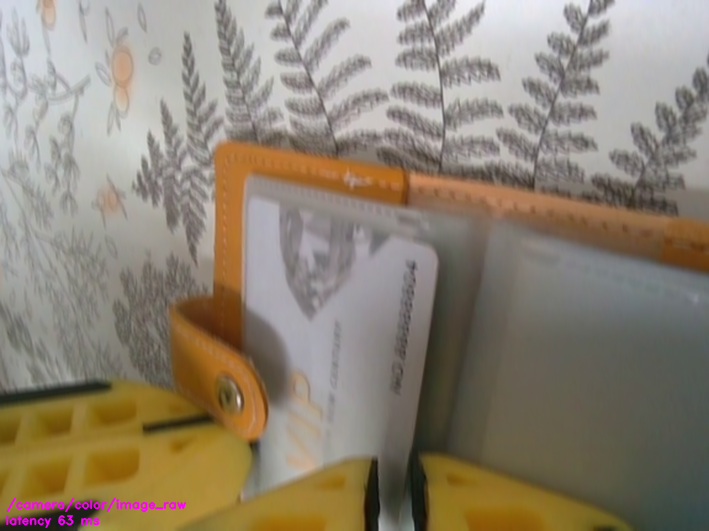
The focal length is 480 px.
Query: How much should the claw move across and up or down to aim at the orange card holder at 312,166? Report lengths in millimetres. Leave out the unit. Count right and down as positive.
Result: (-17, -54)
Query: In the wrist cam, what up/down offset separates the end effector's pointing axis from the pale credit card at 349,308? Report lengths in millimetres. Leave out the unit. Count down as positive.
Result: -30
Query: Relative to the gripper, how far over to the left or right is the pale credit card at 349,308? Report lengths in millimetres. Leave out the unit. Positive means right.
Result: -9
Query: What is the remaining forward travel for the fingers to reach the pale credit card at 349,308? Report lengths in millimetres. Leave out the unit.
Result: 13
